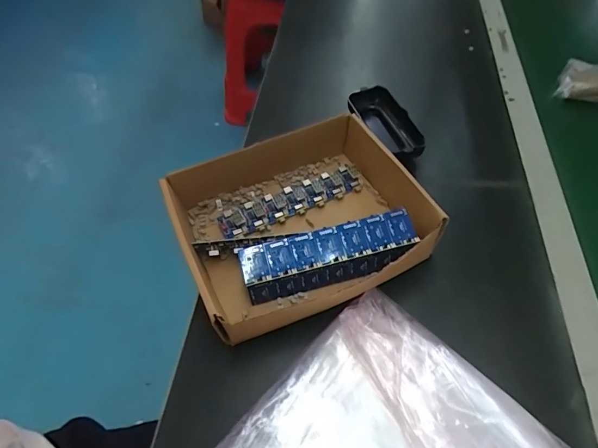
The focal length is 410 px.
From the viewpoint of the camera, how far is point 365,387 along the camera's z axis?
0.996 ft

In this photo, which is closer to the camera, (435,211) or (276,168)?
(435,211)

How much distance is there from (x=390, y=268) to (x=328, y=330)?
0.227ft

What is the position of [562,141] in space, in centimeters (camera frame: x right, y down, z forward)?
(29.9, -9.4, 46.8)

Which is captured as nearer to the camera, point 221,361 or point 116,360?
point 221,361

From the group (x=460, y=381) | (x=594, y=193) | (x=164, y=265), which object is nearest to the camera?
(x=460, y=381)

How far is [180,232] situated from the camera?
1.168ft

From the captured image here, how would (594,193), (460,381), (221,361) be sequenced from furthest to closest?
(594,193) → (221,361) → (460,381)

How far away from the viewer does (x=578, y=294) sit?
34.4 centimetres

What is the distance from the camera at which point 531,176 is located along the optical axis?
16.67 inches

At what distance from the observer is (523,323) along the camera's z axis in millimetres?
336

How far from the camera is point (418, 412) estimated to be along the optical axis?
11.09 inches

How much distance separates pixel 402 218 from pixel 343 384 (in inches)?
5.67

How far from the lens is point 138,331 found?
7.318ft

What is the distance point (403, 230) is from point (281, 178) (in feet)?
0.474

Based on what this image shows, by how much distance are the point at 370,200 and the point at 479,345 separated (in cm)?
16.6

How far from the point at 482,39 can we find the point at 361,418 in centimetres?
54.0

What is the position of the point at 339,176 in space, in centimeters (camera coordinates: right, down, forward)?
(4.1, -4.8, 42.1)

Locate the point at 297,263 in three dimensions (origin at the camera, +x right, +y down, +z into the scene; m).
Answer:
(-0.001, 0.033, 0.342)

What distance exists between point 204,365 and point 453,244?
0.242m

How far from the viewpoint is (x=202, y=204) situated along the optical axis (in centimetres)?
41.0

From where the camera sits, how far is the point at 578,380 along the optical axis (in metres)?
0.301

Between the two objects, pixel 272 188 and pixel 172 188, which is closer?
pixel 172 188
